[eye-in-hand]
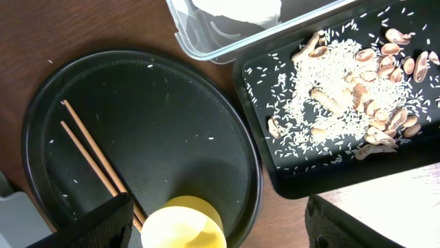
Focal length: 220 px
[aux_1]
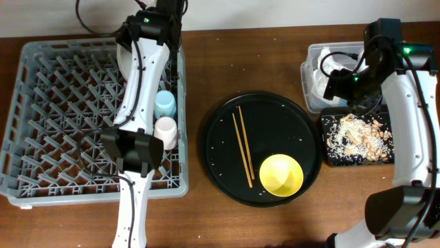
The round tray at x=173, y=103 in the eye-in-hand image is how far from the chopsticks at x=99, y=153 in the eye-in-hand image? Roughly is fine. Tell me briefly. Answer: Around 6 inches, point to point.
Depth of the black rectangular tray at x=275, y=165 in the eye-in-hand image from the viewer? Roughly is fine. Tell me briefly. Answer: Roughly 12 inches.
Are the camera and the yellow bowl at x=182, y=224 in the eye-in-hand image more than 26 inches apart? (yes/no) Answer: no
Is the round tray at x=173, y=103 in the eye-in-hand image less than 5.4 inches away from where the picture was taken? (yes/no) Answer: no
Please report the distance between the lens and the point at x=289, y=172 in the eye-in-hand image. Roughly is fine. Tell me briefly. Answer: 12 inches from the camera.
